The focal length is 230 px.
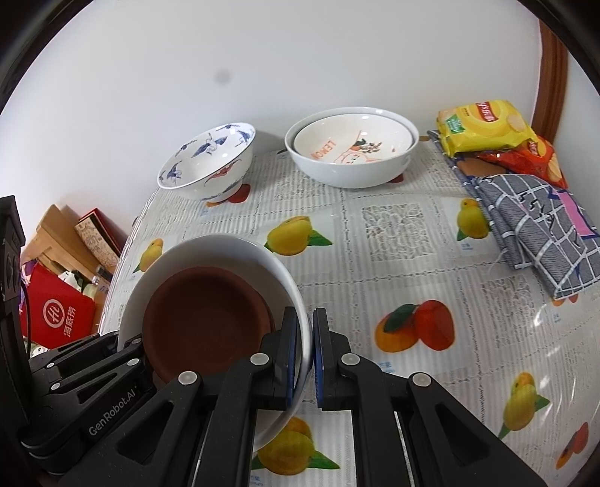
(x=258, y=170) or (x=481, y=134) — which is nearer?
(x=481, y=134)

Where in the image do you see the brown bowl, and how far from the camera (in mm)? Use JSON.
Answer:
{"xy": [203, 315], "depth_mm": 119}

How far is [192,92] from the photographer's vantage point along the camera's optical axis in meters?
0.315

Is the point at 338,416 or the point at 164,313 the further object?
the point at 338,416

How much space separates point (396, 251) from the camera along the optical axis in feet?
0.813

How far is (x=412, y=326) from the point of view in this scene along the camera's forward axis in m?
0.199

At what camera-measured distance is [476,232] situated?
23.8cm

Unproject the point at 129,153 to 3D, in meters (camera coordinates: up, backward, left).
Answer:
(0.242, -0.392, 0.415)

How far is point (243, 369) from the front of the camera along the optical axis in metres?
0.072

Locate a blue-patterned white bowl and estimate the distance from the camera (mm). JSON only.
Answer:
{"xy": [210, 161], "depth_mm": 394}

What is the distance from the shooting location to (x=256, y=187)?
0.363 meters

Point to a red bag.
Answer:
[56,315]

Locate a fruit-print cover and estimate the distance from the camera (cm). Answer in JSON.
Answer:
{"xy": [394, 232], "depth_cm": 26.2}

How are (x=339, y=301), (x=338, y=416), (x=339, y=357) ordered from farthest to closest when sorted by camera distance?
(x=339, y=301), (x=338, y=416), (x=339, y=357)

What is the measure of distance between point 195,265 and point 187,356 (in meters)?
0.059

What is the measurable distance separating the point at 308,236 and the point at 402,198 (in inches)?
5.49

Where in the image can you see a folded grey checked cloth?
(540, 221)

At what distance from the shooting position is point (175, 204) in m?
0.391

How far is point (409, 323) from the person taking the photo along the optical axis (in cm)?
20.1

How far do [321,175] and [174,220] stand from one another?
0.270 metres

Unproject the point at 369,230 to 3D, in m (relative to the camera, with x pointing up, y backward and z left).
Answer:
(0.029, -0.268, -0.078)

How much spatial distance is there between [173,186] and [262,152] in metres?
0.190
